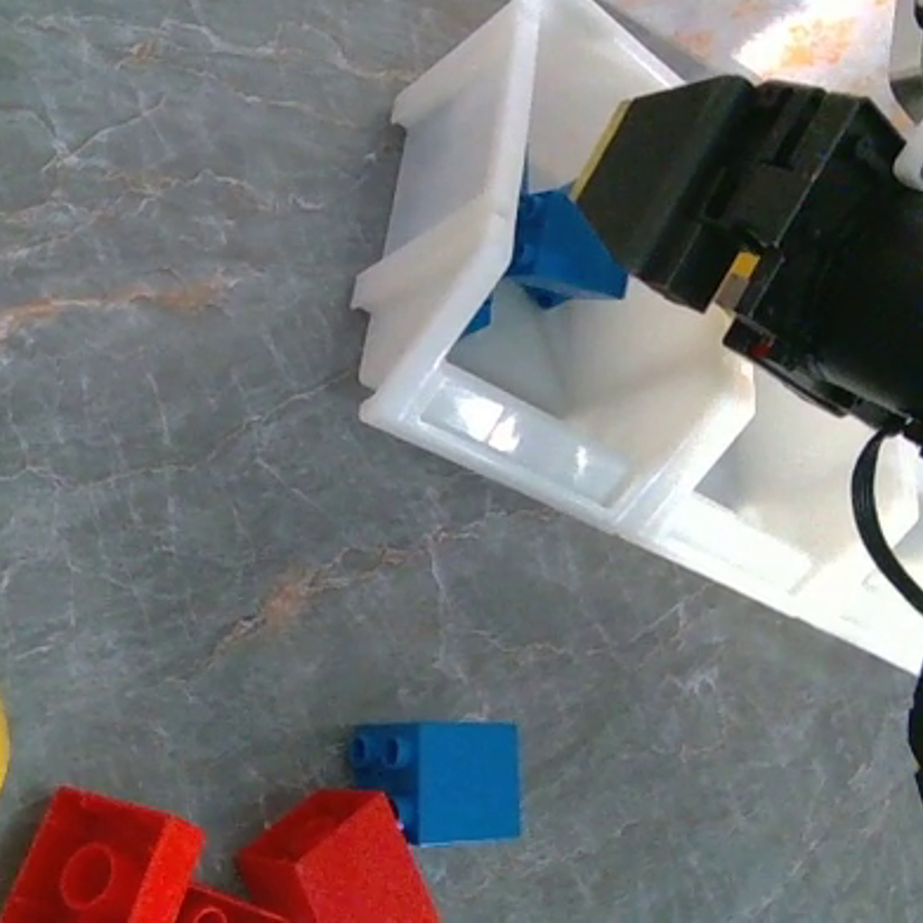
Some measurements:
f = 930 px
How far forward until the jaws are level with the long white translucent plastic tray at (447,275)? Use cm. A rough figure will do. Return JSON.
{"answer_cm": 20}
